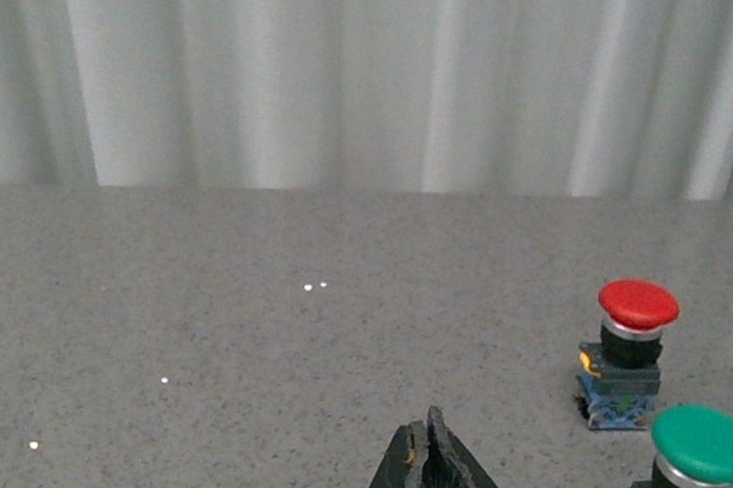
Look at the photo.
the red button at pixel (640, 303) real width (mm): 37
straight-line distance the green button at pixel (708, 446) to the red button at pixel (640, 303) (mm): 99
